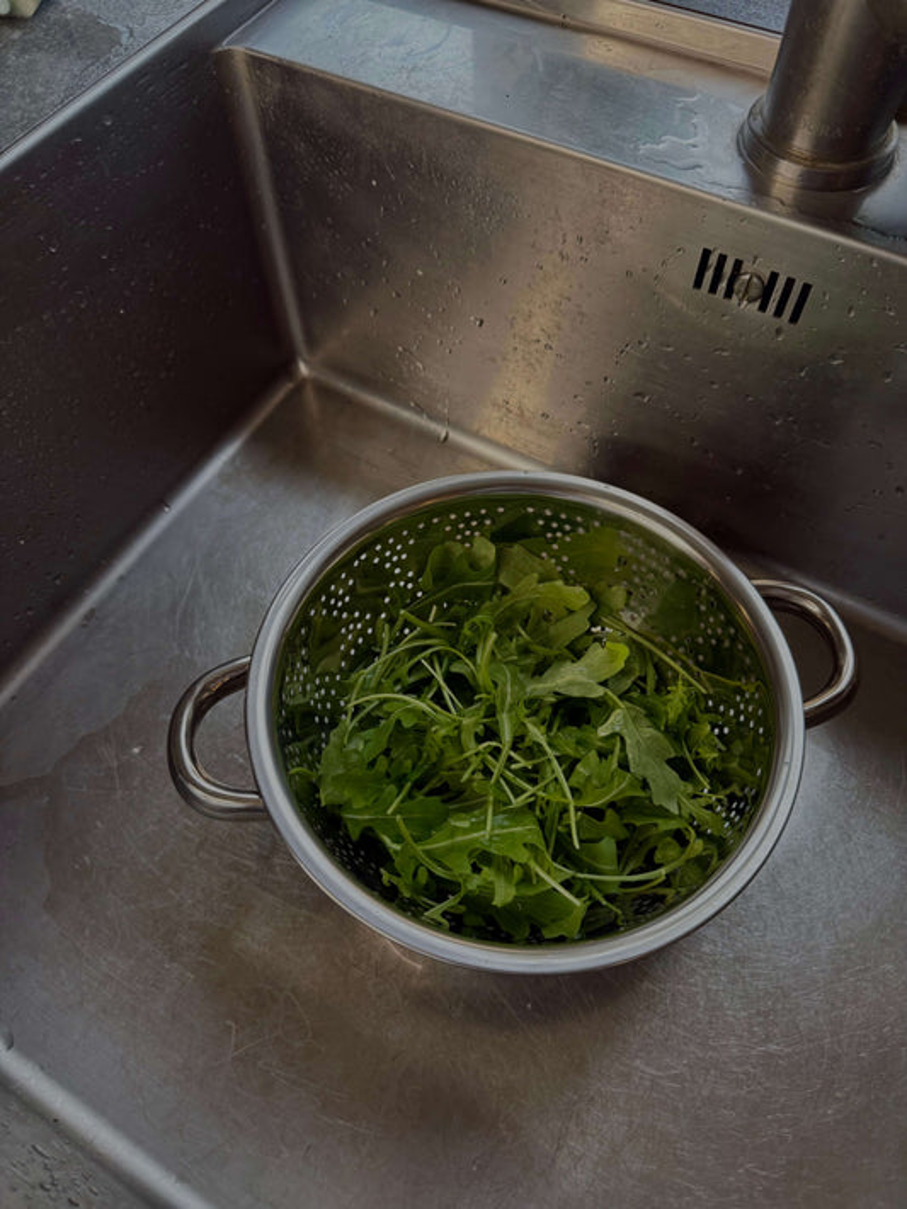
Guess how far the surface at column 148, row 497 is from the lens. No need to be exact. 79 centimetres.
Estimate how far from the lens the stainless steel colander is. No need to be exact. 67 centimetres.
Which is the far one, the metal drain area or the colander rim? The metal drain area.
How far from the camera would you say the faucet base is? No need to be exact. 63 centimetres.
